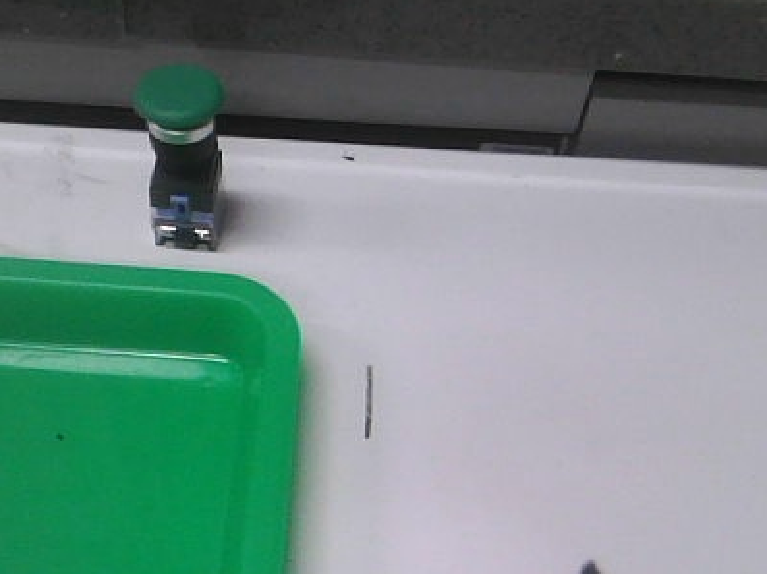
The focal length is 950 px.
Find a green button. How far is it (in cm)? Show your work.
Pixel: (180, 97)
Endpoints: (136, 97), (223, 97)
Apparent size = 223 − 136 = 87 px
Actual size ≈ 3.6 cm
Depth = focal length × actual size / apparent size = 950 × 3.6 / 87 = 39.3 cm
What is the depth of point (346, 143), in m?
0.504
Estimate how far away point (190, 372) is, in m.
0.402
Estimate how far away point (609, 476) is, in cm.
38.1
